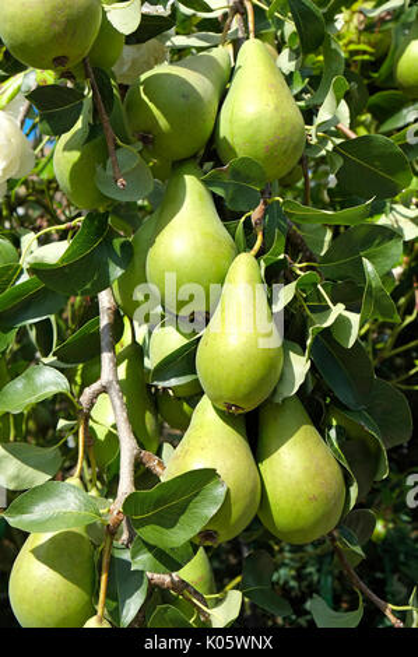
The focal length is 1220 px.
The estimated depth of the leaf at x=175, y=508 from the camera is 799 mm.
For the pear at x=241, y=343, the width is 55 mm.
Tip to tip, the twig at x=105, y=125 measures about 95 mm.
